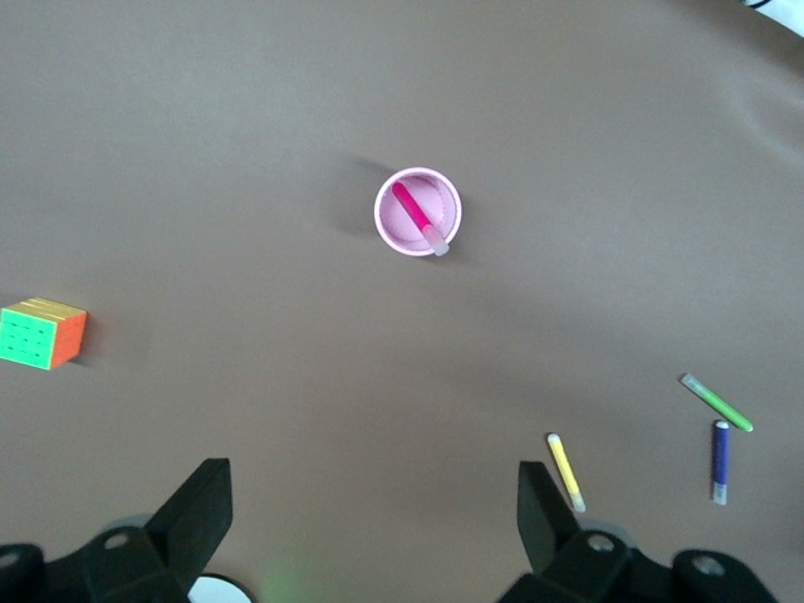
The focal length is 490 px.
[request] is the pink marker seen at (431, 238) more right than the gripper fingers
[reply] Yes
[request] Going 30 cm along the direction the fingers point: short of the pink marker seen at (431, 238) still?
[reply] Yes
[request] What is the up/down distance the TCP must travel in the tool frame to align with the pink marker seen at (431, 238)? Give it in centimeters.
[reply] Offset is 10.3 cm up.
